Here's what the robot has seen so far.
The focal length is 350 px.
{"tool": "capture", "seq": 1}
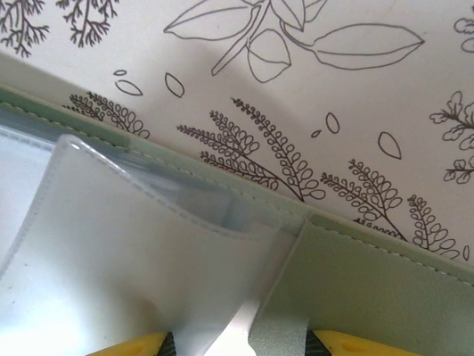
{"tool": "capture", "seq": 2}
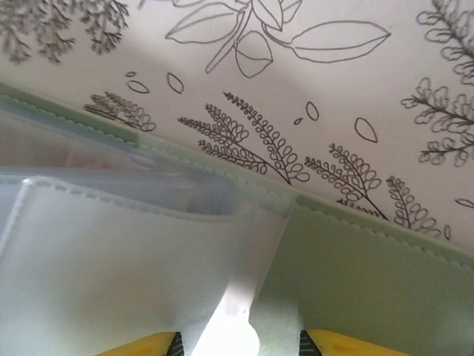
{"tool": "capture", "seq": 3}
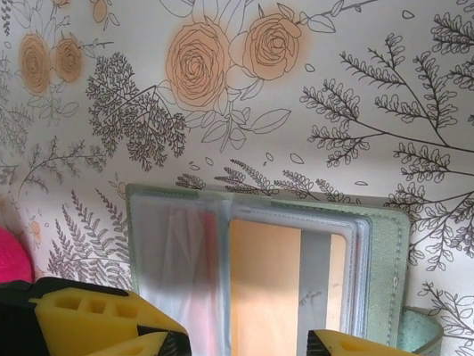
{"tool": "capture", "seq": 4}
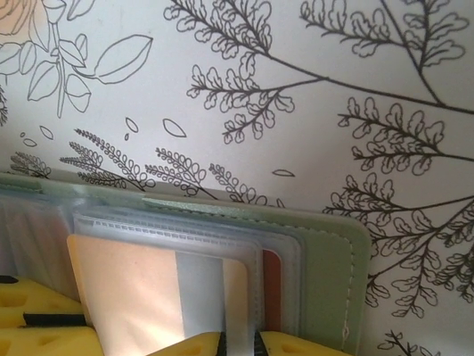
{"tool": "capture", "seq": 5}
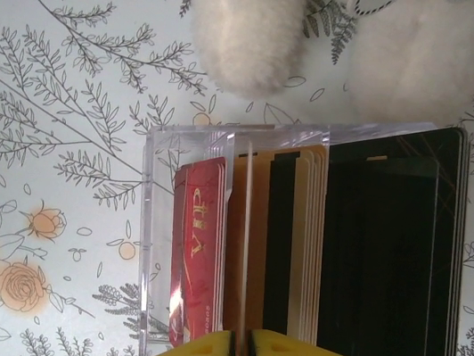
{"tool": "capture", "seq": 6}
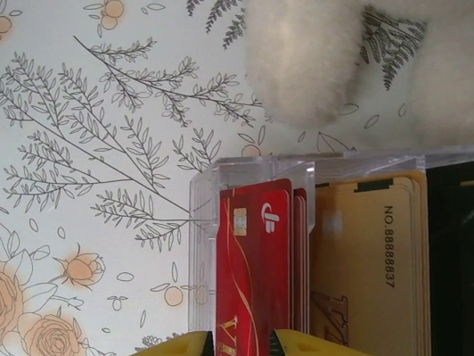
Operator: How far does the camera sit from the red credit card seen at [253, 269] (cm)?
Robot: 12.8 cm
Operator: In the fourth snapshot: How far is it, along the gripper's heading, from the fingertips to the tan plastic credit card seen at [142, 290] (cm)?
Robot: 1.2 cm
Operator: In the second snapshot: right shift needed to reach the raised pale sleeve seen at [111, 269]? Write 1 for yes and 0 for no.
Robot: 0
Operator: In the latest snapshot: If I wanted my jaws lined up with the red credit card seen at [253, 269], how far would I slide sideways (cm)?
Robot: right by 0.5 cm
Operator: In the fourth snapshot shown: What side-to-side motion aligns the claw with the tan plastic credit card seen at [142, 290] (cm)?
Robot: left by 2.9 cm
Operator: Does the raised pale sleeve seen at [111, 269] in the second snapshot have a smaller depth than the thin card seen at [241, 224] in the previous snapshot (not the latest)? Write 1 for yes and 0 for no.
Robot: 1
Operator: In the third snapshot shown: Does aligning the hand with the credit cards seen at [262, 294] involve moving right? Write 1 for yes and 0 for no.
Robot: 1
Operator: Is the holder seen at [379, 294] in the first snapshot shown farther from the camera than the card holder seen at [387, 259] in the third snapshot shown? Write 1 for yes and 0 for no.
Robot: 0
